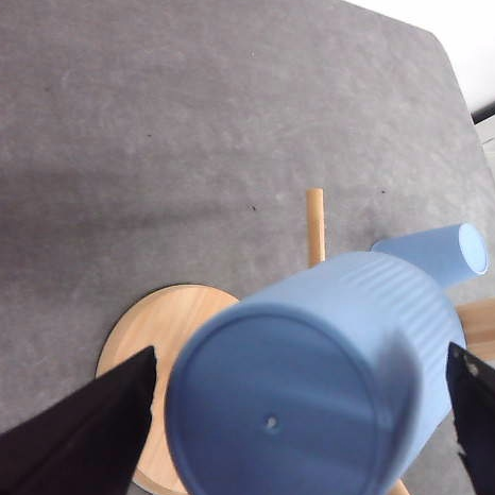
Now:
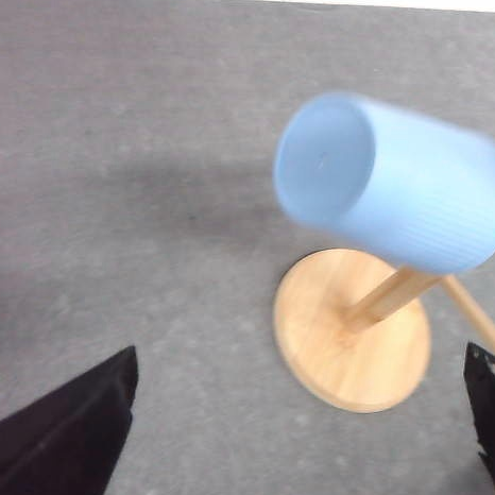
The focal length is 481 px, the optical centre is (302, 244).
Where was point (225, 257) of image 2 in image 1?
[28, 302]
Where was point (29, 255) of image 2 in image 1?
out of view
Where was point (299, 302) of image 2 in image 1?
hidden
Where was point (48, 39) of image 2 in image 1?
out of view
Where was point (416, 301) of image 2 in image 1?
hidden
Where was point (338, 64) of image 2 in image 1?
[210, 36]
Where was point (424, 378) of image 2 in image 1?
hidden
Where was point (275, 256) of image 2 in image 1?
[104, 299]
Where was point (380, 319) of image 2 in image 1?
hidden
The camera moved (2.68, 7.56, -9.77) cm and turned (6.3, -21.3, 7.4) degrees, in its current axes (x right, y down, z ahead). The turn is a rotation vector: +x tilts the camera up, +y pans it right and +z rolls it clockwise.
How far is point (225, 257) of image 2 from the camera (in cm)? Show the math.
In image 1: (28, 302)
Lens distortion: small
Corrected for the turn = (28, 302) rotated by (-6.3, 21.3, -7.4) degrees = (239, 367)
Parallax in y = 367 - 257 = 110 px
Pixels from centre = 367 - 244 = 123 px
Depth = (focal length * move down - pixels from centre * move ahead) / parallax = (481 * 7.56 - 123 * (-9.77)) / 110 = (3636.36 - (-1201.71)) / 110 = 4838.07 / 110 = 44.0 cm
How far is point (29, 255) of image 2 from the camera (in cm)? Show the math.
In image 1: out of view, so can't triangulate
Depth ~ 38.2 cm
